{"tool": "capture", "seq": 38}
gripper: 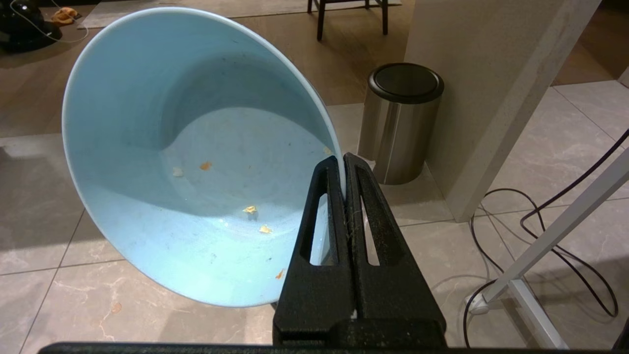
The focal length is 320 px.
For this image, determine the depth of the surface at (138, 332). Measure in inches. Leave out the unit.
28.8
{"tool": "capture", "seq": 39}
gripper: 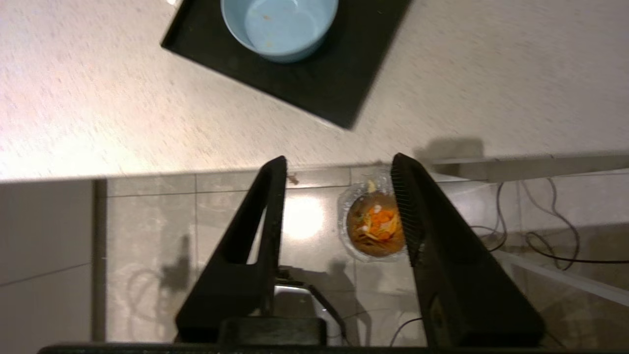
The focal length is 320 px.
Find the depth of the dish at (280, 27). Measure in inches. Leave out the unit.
14.9
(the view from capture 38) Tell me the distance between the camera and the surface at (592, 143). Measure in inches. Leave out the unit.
44.0
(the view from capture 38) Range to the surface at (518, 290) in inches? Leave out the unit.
24.5
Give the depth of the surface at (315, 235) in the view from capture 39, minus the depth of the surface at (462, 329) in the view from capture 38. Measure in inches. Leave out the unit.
18.9
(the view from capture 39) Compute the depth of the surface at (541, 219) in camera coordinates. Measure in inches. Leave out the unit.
44.6
